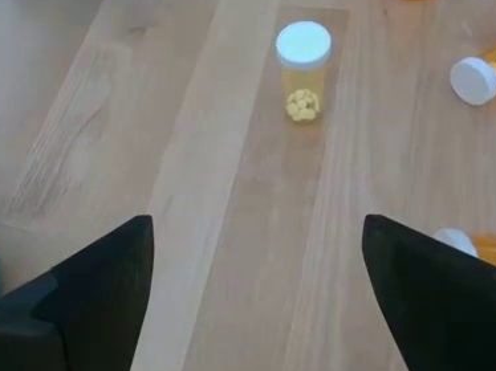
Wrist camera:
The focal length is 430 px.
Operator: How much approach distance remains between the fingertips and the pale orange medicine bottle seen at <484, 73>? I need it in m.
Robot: 0.130
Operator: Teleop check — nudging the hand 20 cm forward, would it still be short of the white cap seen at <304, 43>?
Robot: No.
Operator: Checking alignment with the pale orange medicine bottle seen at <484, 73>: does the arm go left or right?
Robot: right
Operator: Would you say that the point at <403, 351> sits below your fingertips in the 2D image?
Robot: Yes.
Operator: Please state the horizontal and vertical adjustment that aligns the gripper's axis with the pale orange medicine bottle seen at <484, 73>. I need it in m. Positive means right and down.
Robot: 0.128, -0.023
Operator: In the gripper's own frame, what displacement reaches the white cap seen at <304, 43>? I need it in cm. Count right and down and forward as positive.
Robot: 3.0, -3.8, 11.9
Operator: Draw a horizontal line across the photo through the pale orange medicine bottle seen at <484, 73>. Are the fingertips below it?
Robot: Yes.
